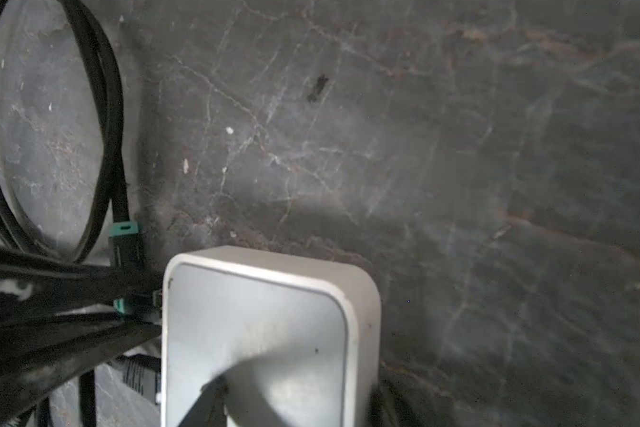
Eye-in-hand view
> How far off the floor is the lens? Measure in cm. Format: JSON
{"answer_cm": 9.5}
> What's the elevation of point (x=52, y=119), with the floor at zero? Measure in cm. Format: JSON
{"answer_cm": 0.0}
